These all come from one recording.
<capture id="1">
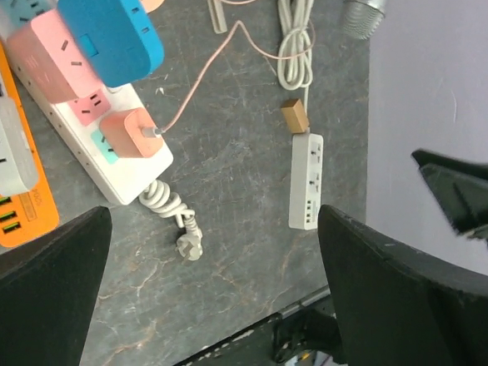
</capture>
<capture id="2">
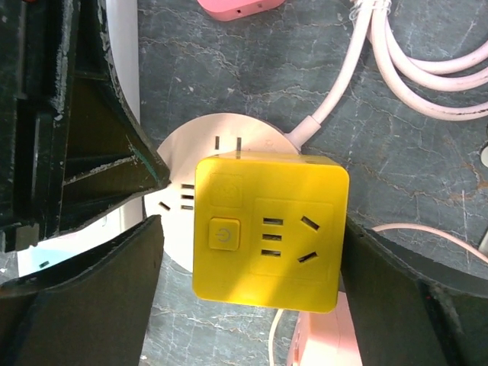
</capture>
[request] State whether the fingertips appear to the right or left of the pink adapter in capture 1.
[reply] right
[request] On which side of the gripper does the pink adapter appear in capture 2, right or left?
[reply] right
